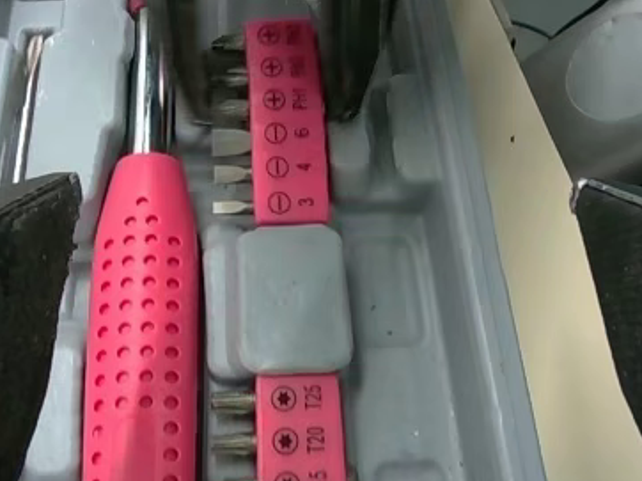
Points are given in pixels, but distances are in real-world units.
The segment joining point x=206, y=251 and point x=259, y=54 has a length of 0.05 m.
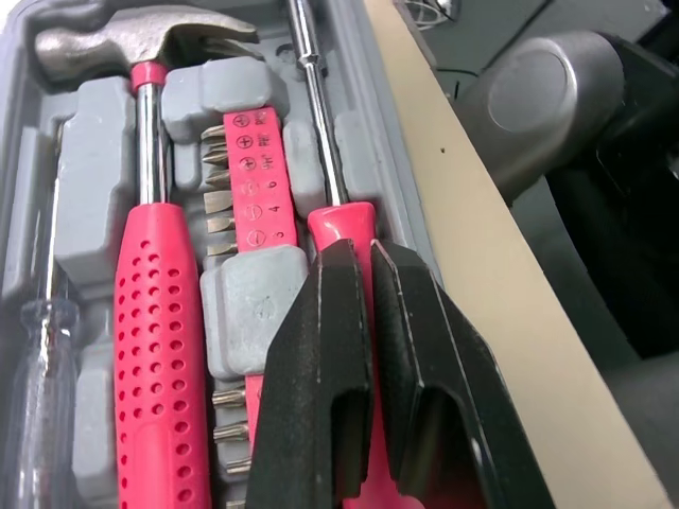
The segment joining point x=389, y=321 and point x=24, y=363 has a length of 0.09 m.
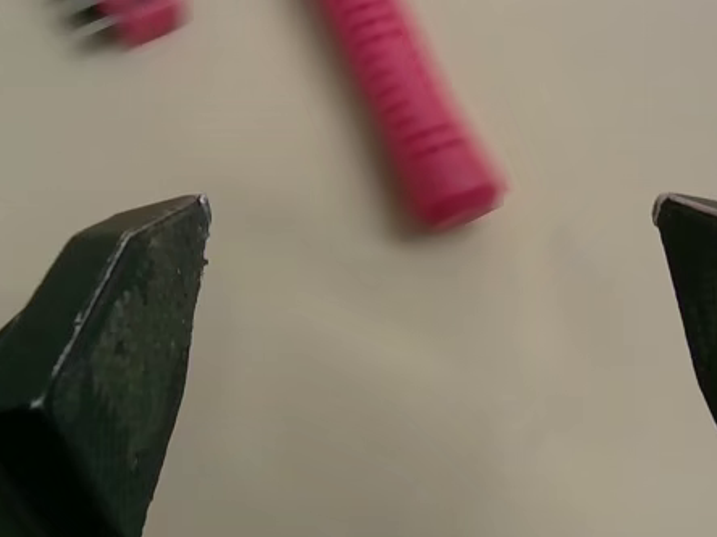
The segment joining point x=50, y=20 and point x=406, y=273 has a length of 0.10 m.
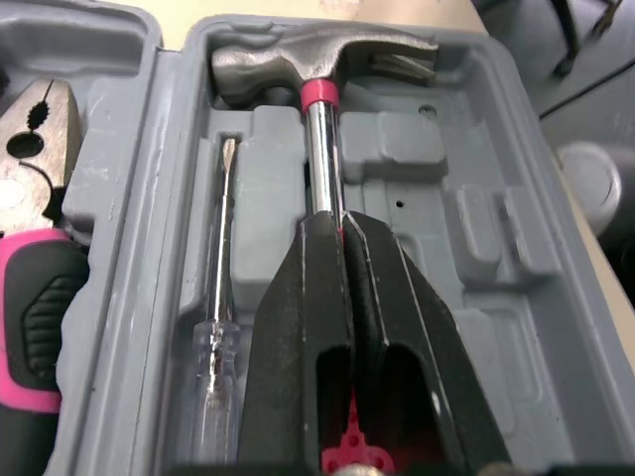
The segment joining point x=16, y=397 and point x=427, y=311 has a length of 0.09 m.
